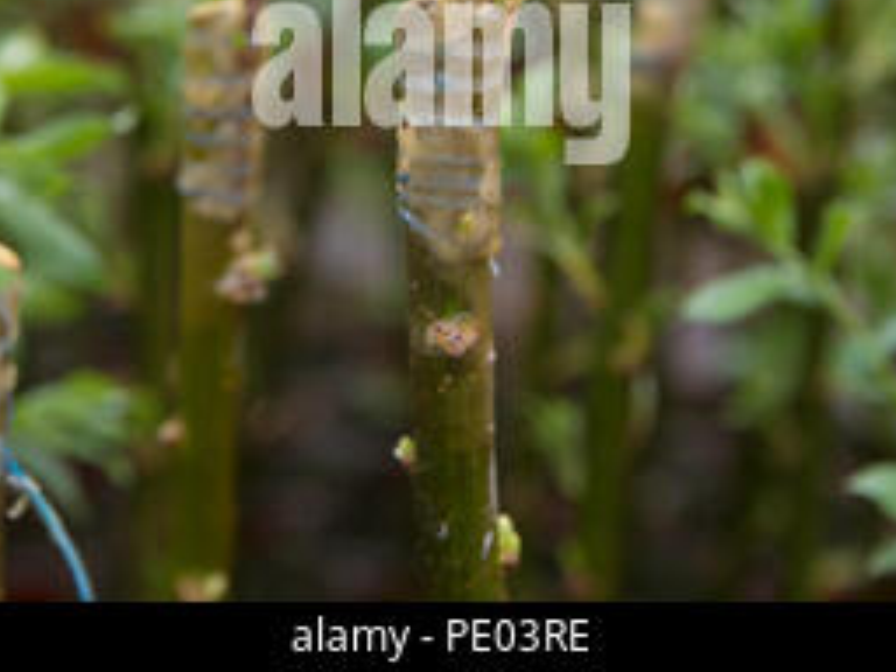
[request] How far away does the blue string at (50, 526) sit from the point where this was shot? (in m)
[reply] ~0.317 m.
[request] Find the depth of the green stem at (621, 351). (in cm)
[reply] ~44.2 cm.
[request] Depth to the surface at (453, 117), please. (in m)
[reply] ~0.289 m.
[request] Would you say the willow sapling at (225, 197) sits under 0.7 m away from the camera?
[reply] Yes.
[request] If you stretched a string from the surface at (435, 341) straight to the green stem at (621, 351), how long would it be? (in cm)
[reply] ~14.9 cm.
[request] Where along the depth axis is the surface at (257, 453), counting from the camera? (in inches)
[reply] ~23.6 in.
